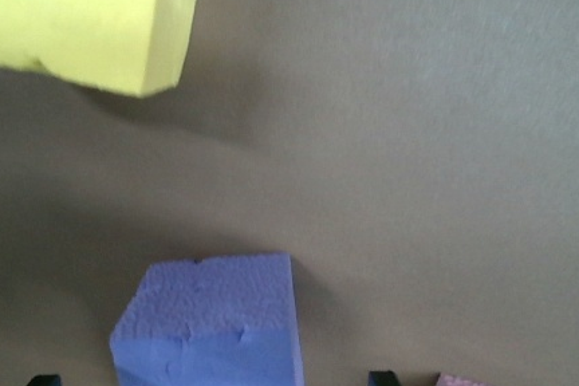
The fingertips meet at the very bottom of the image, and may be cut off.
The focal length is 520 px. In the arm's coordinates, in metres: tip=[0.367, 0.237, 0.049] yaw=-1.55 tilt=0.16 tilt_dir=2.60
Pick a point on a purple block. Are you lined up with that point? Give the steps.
Purple block: pixel (211, 383)
Spot straight below the gripper: (217, 379)
Offset right in the picture ≈ 0.000 m
Offset up in the picture ≈ 0.006 m
Picture right, in the arm's axes = (cos(yaw), sin(yaw)) = (cos(-1.55), sin(-1.55)) = (0.021, -1.000)
Picture up, in the arm's axes = (-sin(yaw), cos(yaw)) = (1.000, 0.021)
Move = offset right × picture right + offset up × picture up = 0.000 × (0.021, -1.000) + 0.006 × (1.000, 0.021) = (0.006, 0.000) m
New position = tip + move = (0.367, 0.237) + (0.006, 0.000) = (0.373, 0.237) m
Distance to move = √(0.006² + 0.000²) = 0.006 m
Lined up (within 0.02 m)? 0.006 < 0.02, so yes
